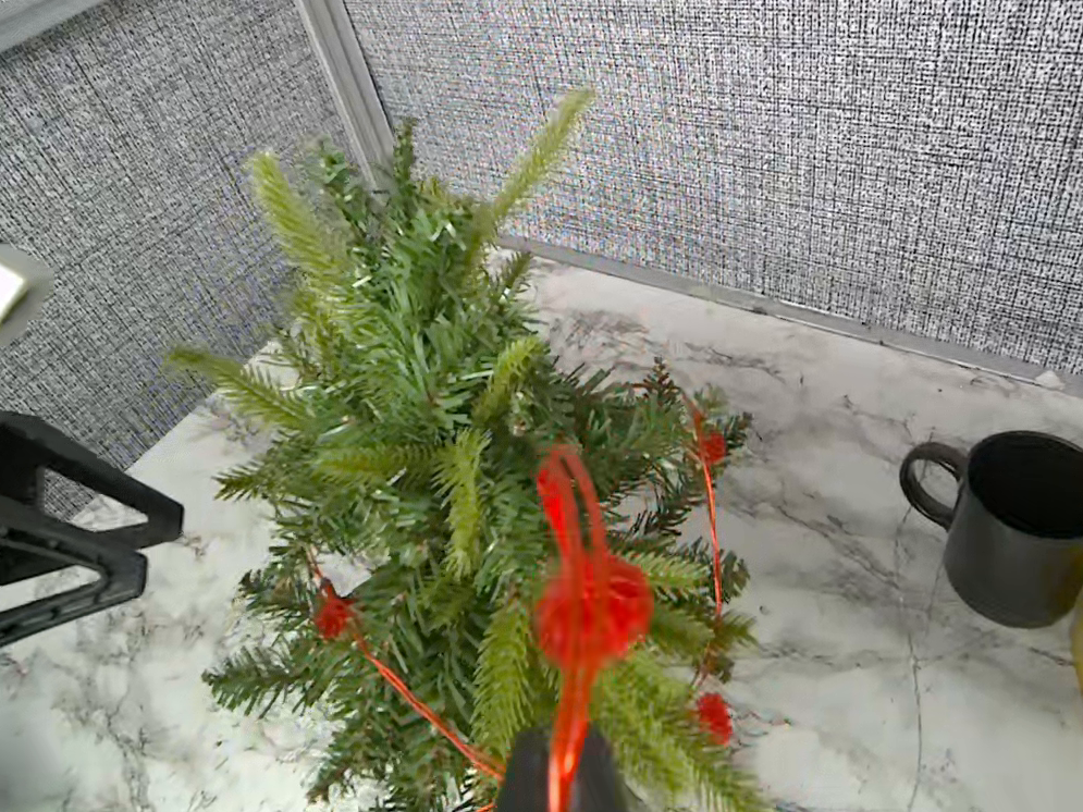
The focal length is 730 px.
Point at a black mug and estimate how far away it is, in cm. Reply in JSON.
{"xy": [1009, 578], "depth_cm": 45.9}
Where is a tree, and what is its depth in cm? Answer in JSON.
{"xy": [414, 396], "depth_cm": 28.7}
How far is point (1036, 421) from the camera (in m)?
0.603
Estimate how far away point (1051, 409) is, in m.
0.606
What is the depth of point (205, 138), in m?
0.848
